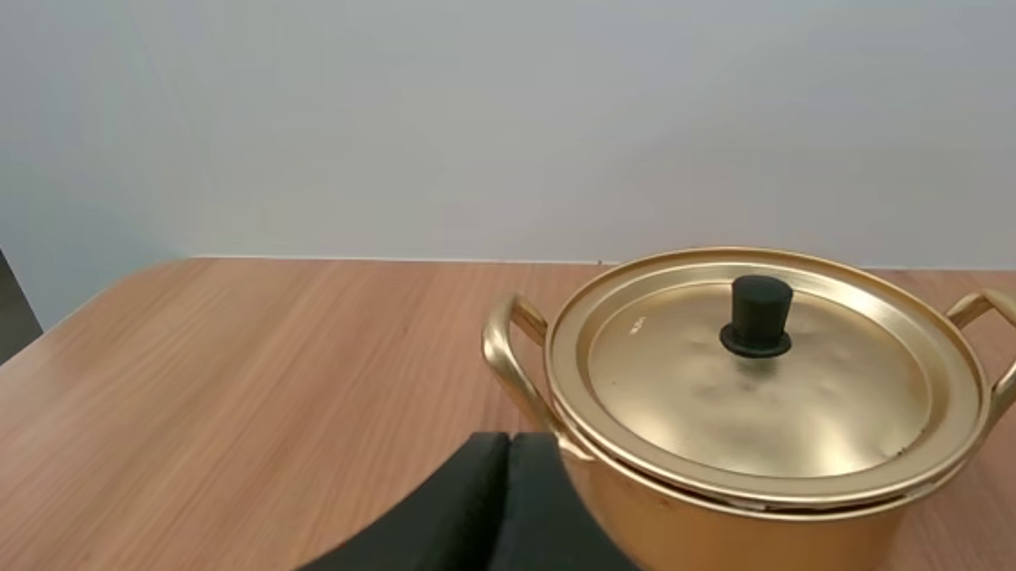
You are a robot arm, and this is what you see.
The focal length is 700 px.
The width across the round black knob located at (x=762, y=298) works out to 2 centimeters.
